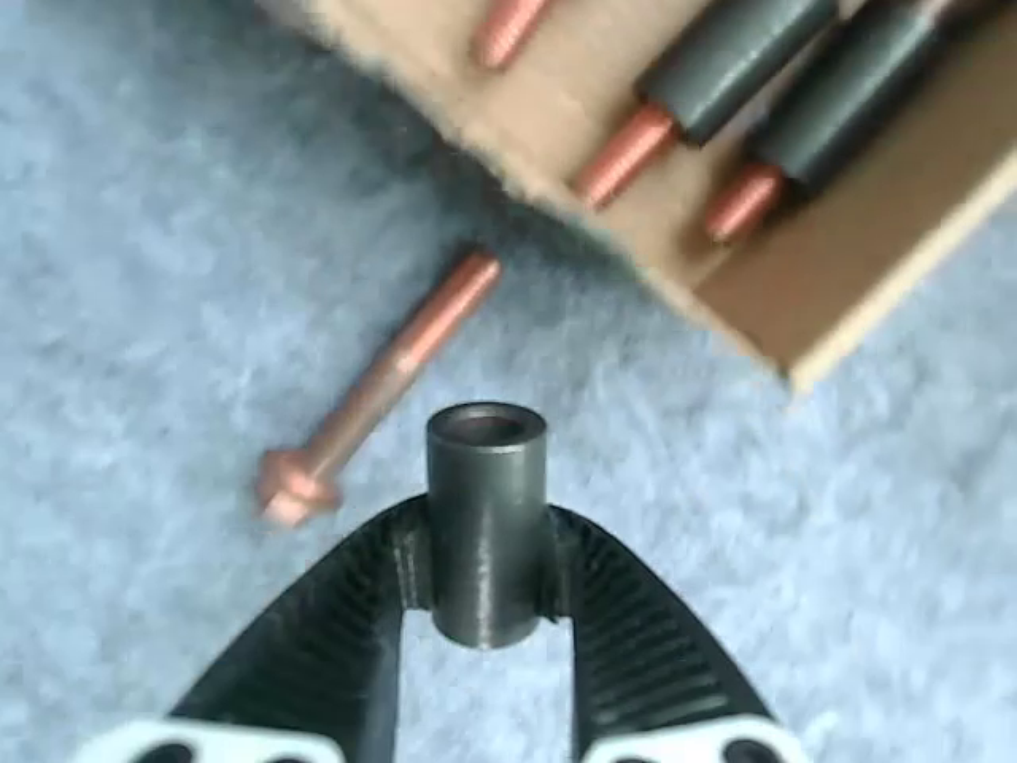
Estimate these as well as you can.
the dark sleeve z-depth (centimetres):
10
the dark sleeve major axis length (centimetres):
4
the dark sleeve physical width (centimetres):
2
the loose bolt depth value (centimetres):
15
